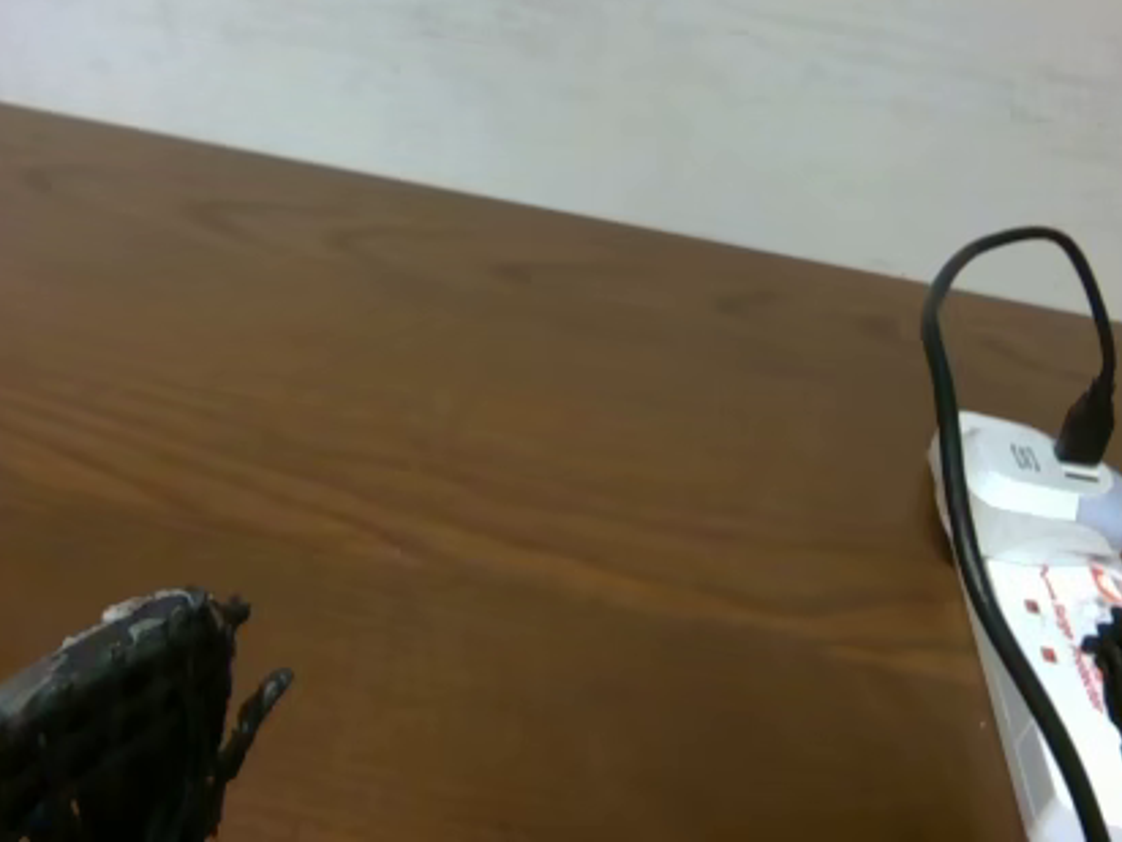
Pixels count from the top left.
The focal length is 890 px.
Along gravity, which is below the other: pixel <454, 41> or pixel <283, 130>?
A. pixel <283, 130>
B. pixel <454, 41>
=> A
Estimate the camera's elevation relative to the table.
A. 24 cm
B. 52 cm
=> A
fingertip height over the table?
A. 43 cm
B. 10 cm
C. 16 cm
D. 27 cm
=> C
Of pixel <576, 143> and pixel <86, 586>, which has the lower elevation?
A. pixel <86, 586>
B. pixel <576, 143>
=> A
